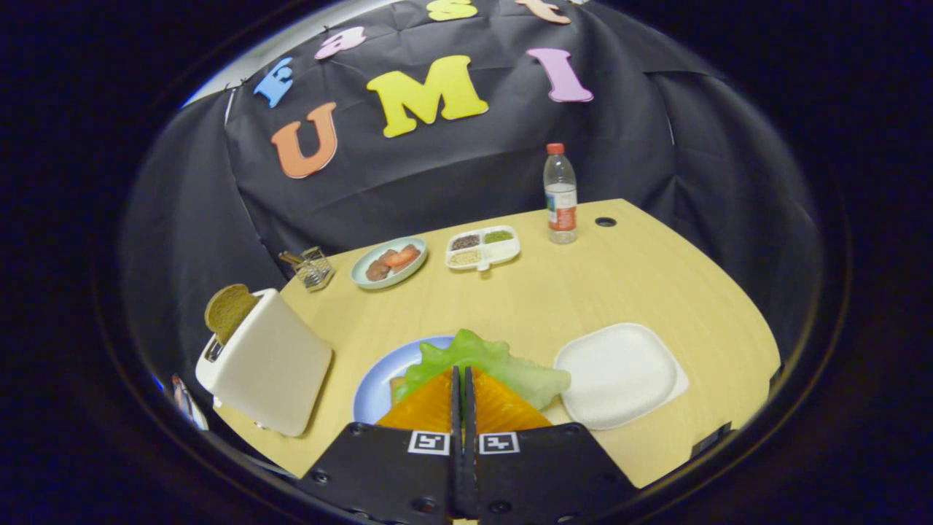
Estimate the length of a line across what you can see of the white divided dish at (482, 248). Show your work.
True size ≈ 16.6 cm
Edges: (444, 257), (519, 242)
Apparent size = √((519 − 444)² + (257 − 242)²) = 76 px
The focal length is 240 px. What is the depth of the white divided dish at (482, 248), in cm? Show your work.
Distance from the camera = focal length × true size / apparent size = 240 × 16.6 / 76 = 52.4 cm
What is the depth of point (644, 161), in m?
0.62
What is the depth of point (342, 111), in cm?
54.5
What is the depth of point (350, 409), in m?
0.23
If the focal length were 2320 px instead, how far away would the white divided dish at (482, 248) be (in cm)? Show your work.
Distance from the camera = focal length × true size / apparent size = 2320 × 16.6 / 76 = 506.7 cm
